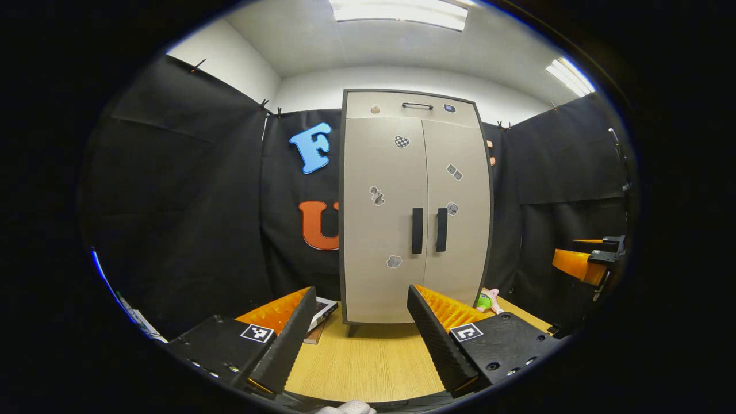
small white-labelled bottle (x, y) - small white-labelled bottle not found
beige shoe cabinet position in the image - 414,207
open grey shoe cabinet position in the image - not found
